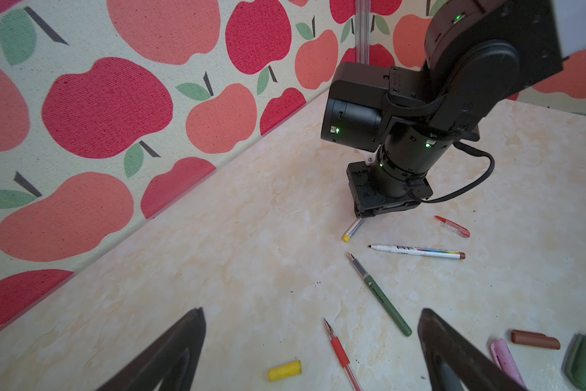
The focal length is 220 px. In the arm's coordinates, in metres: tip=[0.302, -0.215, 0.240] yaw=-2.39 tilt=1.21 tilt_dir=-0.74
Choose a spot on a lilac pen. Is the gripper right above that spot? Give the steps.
Lilac pen: at (502, 356)
Spot straight below the gripper: (346, 374)
Offset right in the image ≈ 0.172 m
Offset up in the image ≈ 0.011 m
Image right, in the arm's axes = (cos(yaw), sin(yaw)) = (cos(-2.39), sin(-2.39)) = (-0.731, -0.683)
Image up, in the arm's axes = (-sin(yaw), cos(yaw)) = (0.683, -0.731)
Move = offset right × image right + offset up × image up = 0.172 × (-0.731, -0.683) + 0.011 × (0.683, -0.731) = (-0.118, -0.126) m
Goal = tip + move = (0.302, -0.215) + (-0.118, -0.126) = (0.184, -0.341) m
Distance to move = √((-0.118)² + (-0.126)²) = 0.173 m
Lined up (within 0.02 m)? 0.173 ≥ 0.02, so no
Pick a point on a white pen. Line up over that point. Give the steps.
White pen: at (390, 248)
Spot straight below the gripper: (346, 374)
Offset right in the image ≈ 0.086 m
Offset up in the image ≈ 0.143 m
Image right, in the arm's axes = (cos(yaw), sin(yaw)) = (cos(-2.39), sin(-2.39)) = (-0.731, -0.683)
Image up, in the arm's axes = (-sin(yaw), cos(yaw)) = (0.683, -0.731)
Move = offset right × image right + offset up × image up = 0.086 × (-0.731, -0.683) + 0.143 × (0.683, -0.731) = (0.035, -0.163) m
Goal = tip + move = (0.302, -0.215) + (0.035, -0.163) = (0.337, -0.378) m
Distance to move = √(0.035² + (-0.163)²) = 0.167 m
Already lined up (within 0.02 m)? 0.167 ≥ 0.02, so no
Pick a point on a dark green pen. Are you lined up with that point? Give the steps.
Dark green pen: at (399, 321)
Spot straight below the gripper: (346, 374)
Offset right in the image ≈ 0.073 m
Offset up in the image ≈ 0.048 m
Image right, in the arm's axes = (cos(yaw), sin(yaw)) = (cos(-2.39), sin(-2.39)) = (-0.731, -0.683)
Image up, in the arm's axes = (-sin(yaw), cos(yaw)) = (0.683, -0.731)
Move = offset right × image right + offset up × image up = 0.073 × (-0.731, -0.683) + 0.048 × (0.683, -0.731) = (-0.021, -0.085) m
Goal = tip + move = (0.302, -0.215) + (-0.021, -0.085) = (0.281, -0.300) m
Distance to move = √((-0.021)² + (-0.085)²) = 0.088 m
Lined up (within 0.02 m)? 0.088 ≥ 0.02, so no
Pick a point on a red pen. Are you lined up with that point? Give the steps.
Red pen: at (447, 223)
Spot straight below the gripper: (346, 374)
Offset right in the image ≈ 0.182 m
Offset up in the image ≈ 0.176 m
Image right, in the arm's axes = (cos(yaw), sin(yaw)) = (cos(-2.39), sin(-2.39)) = (-0.731, -0.683)
Image up, in the arm's axes = (-sin(yaw), cos(yaw)) = (0.683, -0.731)
Move = offset right × image right + offset up × image up = 0.182 × (-0.731, -0.683) + 0.176 × (0.683, -0.731) = (-0.013, -0.253) m
Goal = tip + move = (0.302, -0.215) + (-0.013, -0.253) = (0.289, -0.468) m
Distance to move = √((-0.013)² + (-0.253)²) = 0.253 m
Lined up (within 0.02 m)? 0.253 ≥ 0.02, so no
